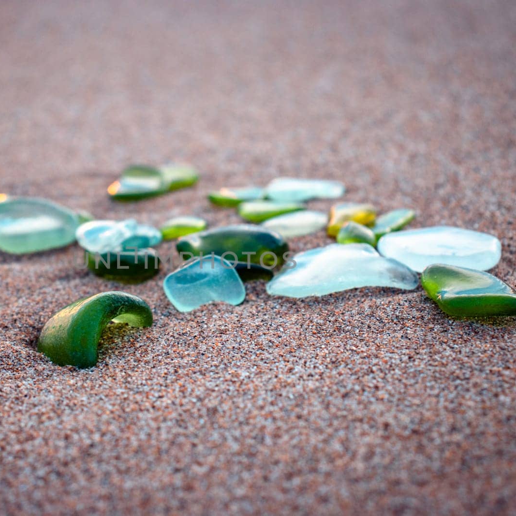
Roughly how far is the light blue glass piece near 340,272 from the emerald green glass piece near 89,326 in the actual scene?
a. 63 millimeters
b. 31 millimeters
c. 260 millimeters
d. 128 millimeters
a.

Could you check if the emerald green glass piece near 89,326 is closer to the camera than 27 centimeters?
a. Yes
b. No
a.

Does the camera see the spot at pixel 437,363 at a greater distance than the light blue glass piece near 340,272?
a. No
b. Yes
a.

